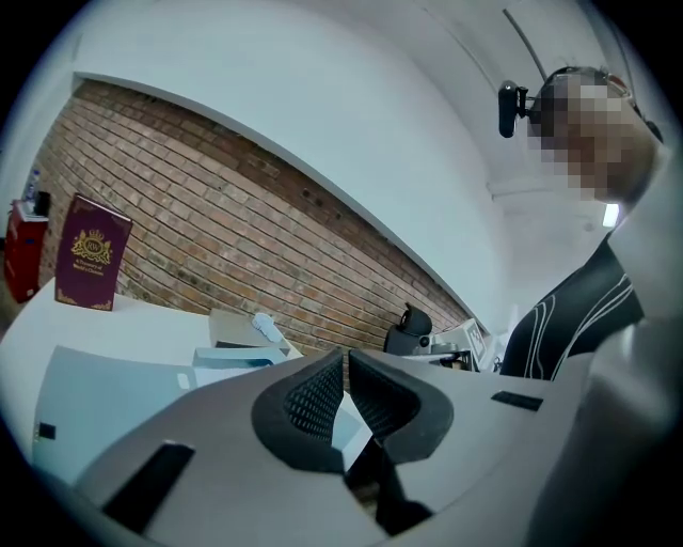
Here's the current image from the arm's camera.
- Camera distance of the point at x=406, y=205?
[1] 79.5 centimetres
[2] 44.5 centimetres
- 1
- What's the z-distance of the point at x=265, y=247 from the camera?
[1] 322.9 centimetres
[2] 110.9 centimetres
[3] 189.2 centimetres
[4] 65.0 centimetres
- 4
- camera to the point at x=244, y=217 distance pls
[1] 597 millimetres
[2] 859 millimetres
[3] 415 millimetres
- 1
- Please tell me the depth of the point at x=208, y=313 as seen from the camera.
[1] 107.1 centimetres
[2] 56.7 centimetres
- 2
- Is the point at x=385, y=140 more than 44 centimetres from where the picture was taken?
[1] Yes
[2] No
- 1
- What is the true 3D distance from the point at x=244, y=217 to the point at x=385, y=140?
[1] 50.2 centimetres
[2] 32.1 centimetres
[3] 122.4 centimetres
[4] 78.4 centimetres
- 4
